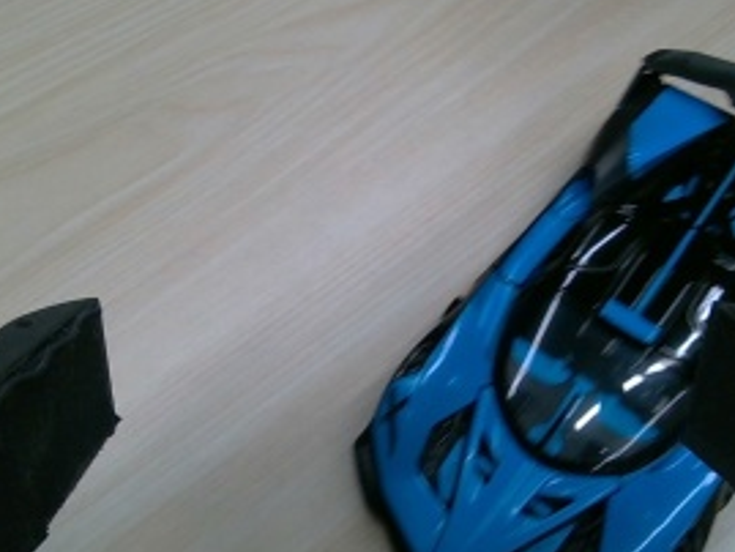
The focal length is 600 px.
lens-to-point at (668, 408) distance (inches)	4.9
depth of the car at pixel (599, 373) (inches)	5.0
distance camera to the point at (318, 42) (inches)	8.7
